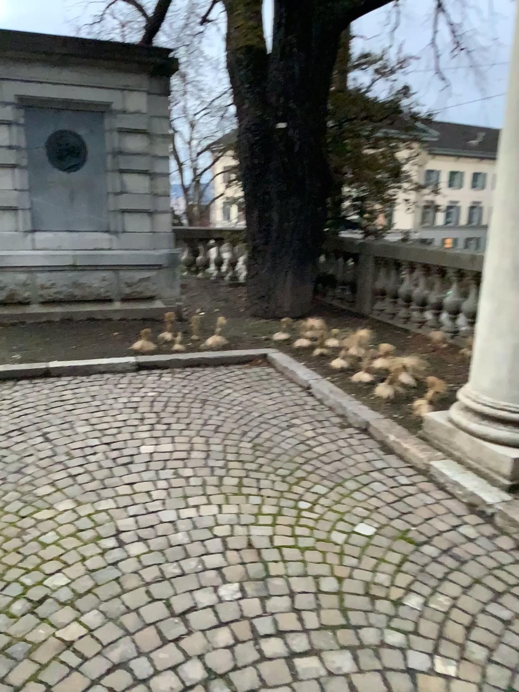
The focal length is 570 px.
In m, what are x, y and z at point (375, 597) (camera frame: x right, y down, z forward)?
(0.46, 1.01, 2.23)

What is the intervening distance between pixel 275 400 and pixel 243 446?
33.8 inches

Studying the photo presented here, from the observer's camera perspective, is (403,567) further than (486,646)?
Yes

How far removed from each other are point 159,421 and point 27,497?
114cm

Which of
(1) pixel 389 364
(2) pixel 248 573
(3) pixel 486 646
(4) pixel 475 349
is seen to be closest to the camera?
(3) pixel 486 646

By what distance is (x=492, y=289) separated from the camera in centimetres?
316

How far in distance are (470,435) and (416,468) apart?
36 cm

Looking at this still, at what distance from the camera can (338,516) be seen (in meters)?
2.80

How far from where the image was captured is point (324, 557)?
2.46 meters

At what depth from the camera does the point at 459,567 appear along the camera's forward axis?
2451 millimetres

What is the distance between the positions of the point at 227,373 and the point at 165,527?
2.39m

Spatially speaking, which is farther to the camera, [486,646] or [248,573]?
[248,573]

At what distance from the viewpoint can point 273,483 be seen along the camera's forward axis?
3.09 meters

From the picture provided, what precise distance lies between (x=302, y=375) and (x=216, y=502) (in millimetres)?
2036

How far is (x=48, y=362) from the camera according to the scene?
4.91 m

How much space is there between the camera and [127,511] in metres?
2.74

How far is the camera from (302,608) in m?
2.14

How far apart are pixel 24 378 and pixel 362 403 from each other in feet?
8.80

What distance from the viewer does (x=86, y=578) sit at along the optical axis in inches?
88.5

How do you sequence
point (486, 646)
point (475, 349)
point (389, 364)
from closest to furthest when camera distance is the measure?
point (486, 646), point (475, 349), point (389, 364)

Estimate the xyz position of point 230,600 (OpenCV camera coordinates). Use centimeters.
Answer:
(-11, 99, 217)

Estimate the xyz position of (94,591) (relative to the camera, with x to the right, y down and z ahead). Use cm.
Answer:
(-62, 96, 217)
